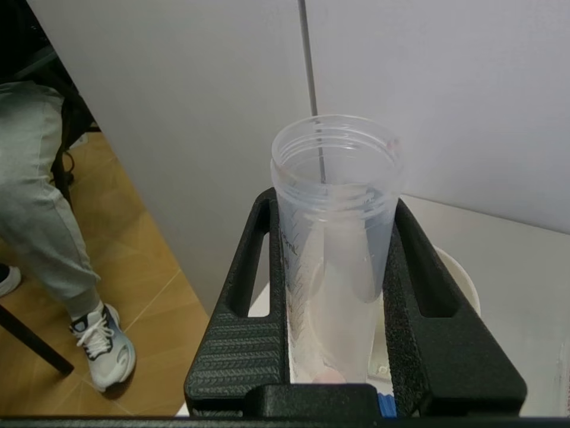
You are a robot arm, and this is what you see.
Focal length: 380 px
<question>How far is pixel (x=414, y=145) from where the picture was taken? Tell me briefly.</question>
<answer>The range from the camera to pixel (x=414, y=145) is 0.332 m.</answer>
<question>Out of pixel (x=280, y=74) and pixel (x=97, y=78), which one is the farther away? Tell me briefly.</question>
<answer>Looking at pixel (x=280, y=74) and pixel (x=97, y=78), the one further back is pixel (x=97, y=78).</answer>
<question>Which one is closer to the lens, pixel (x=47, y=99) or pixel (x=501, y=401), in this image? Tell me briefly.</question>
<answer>Comparing how far pixel (x=47, y=99) and pixel (x=501, y=401) are from the camera, the nearer is pixel (x=501, y=401).</answer>
